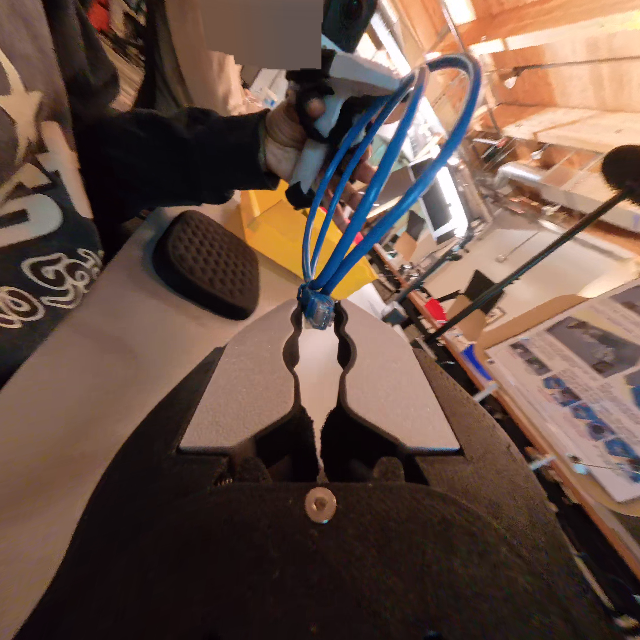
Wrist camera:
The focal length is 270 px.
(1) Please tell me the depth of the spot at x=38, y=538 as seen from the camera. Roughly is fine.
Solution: 11cm
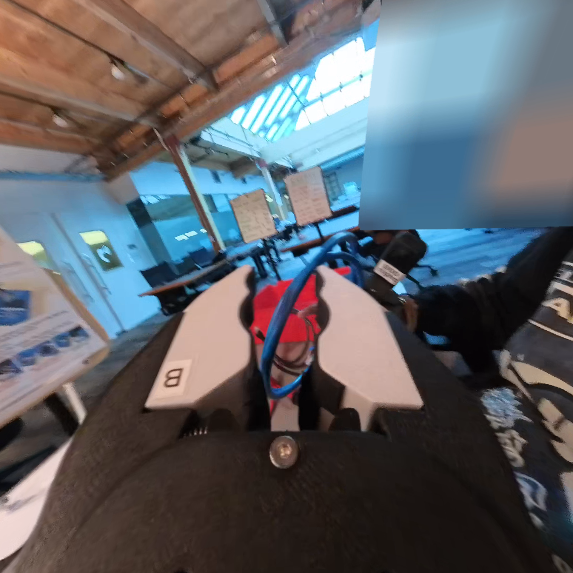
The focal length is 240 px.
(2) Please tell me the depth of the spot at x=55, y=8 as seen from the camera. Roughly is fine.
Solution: 226cm
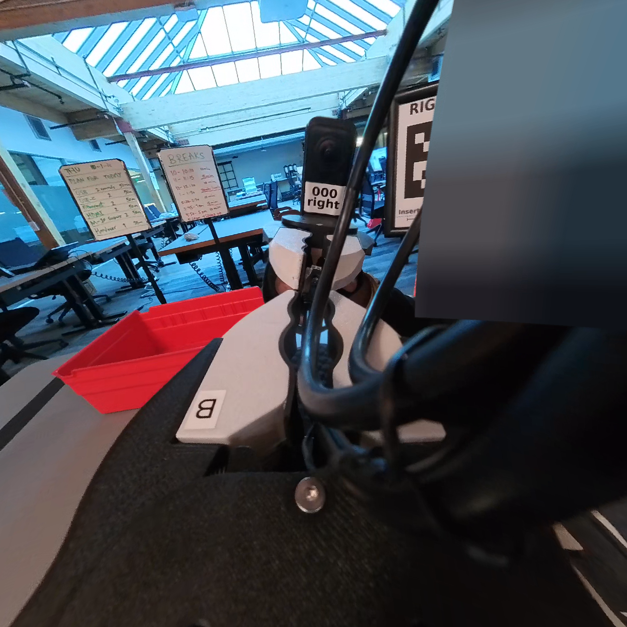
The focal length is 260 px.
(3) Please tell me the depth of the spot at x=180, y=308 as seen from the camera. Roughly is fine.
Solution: 57cm
